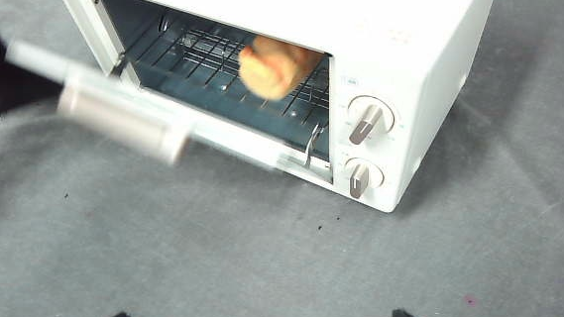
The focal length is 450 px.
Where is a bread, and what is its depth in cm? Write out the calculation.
Pixel: (274, 65)
Endpoints: (239, 59), (303, 79)
Apparent size = √((303 − 239)² + (79 − 59)²) = 67 px
Actual size ≈ 5.8 cm
Distance from the camera = focal length × actual size / apparent size = 450 × 5.8 / 67 = 39.0 cm
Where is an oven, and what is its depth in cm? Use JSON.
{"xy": [353, 131], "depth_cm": 33.6}
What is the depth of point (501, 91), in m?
0.53
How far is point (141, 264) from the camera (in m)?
0.48
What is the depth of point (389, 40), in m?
0.31
